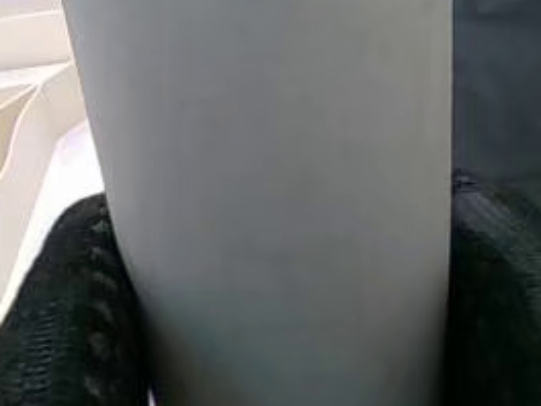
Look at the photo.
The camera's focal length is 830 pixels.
Query: what depth is the spot at (64, 185) at
Report lengths in millimeters.
Result: 368
Query: what depth is the spot at (275, 300) at
Report lengths in millimeters.
Result: 71
Query: what depth is the spot at (132, 298) at
Report lengths in millimeters.
Result: 79
Query: what depth is the spot at (410, 183) at
Report lengths in millimeters.
Result: 70
Query: what depth is the spot at (25, 390) at
Report lengths in millimeters.
Result: 62
Query: what depth is the spot at (310, 273) at
Report lengths in millimeters.
Result: 70
